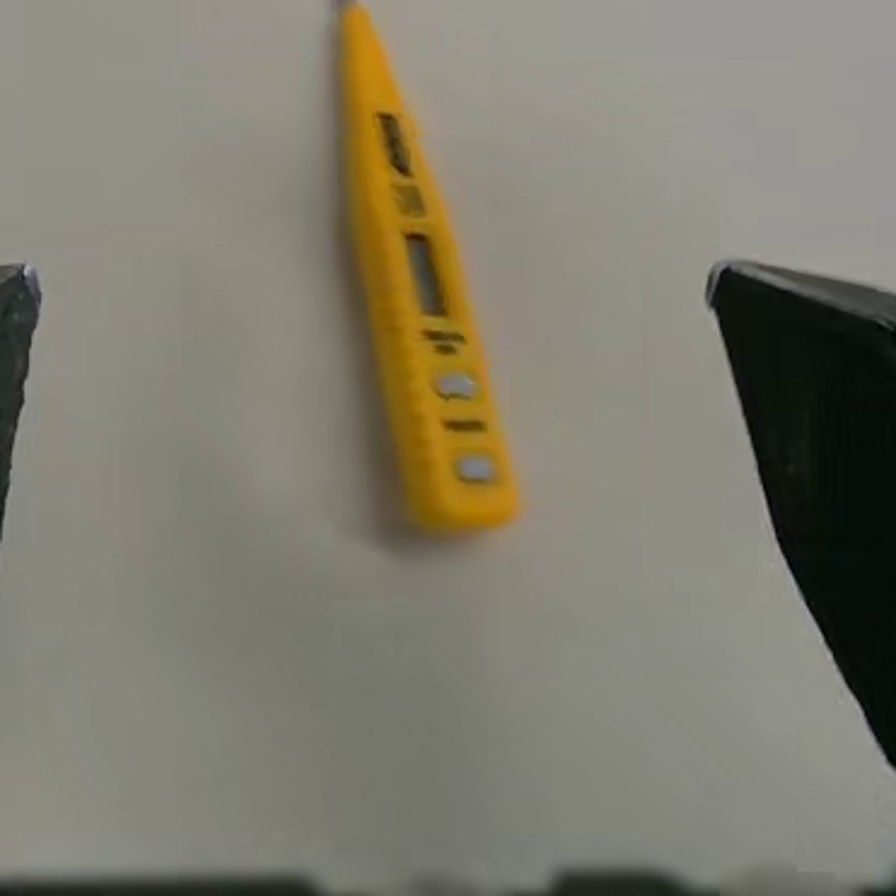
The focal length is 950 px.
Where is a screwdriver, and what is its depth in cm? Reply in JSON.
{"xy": [455, 457], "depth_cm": 15.0}
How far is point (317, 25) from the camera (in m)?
0.207
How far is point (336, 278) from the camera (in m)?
0.173
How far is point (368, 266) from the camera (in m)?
0.173
